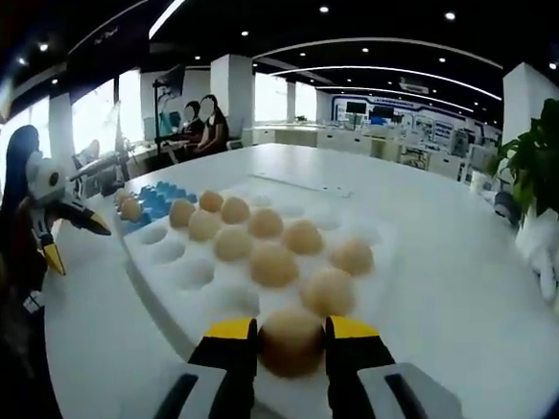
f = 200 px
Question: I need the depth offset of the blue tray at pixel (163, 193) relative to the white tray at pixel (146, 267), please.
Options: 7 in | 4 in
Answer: 7 in

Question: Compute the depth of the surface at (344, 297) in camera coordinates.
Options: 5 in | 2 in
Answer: 5 in

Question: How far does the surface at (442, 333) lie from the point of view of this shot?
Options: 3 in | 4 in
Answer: 4 in

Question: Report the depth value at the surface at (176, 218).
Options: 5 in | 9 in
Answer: 9 in

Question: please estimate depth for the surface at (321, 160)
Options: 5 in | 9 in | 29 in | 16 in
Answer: 29 in

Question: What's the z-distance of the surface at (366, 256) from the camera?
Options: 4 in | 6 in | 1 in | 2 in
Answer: 6 in

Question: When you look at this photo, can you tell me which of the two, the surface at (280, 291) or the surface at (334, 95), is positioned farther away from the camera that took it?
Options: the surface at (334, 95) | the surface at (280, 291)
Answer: the surface at (334, 95)

